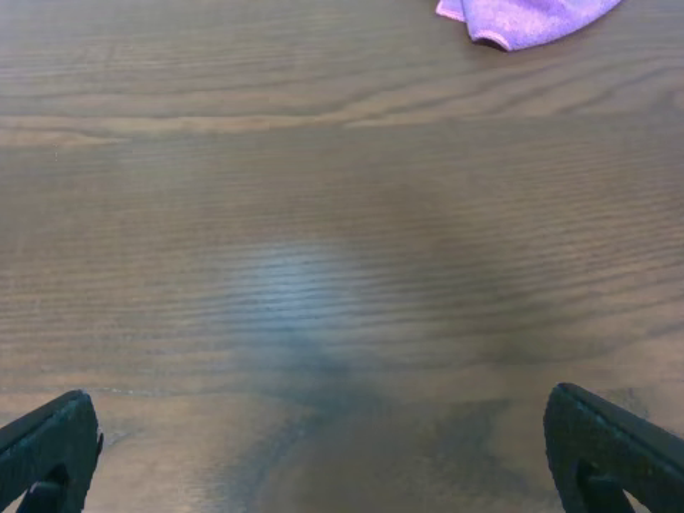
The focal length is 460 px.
Seen from the camera, of the spot at (382, 349) and the spot at (631, 215) the further one is the spot at (631, 215).
Compared with the spot at (375, 318), the spot at (496, 151) is farther from the lens by 7 cm.
The spot at (247, 399) sits 20 cm from the camera.
Straight-line distance, the spot at (247, 399) to the spot at (382, 349): 6 cm.
The camera is separated from the spot at (198, 291) by 23 cm.
The camera is separated from the spot at (26, 322) by 21 cm.
The estimated distance from the spot at (26, 322) to the spot at (375, 318) is 17 cm.
